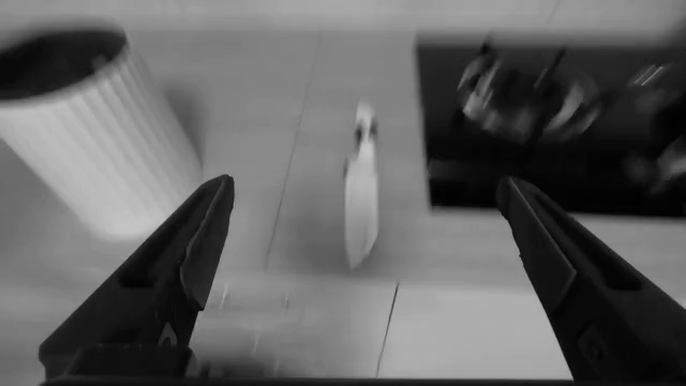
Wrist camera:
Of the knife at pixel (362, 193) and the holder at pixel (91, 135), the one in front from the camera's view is the holder.
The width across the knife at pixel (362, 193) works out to 4.4 centimeters.
